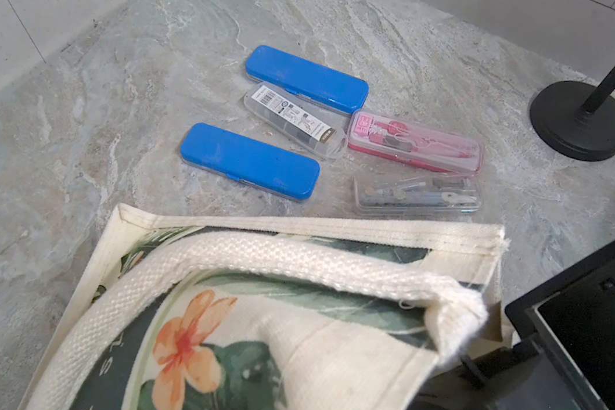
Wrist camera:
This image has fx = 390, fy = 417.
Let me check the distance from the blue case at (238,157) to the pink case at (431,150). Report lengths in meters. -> Around 0.224m
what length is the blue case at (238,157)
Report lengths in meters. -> Around 0.159m
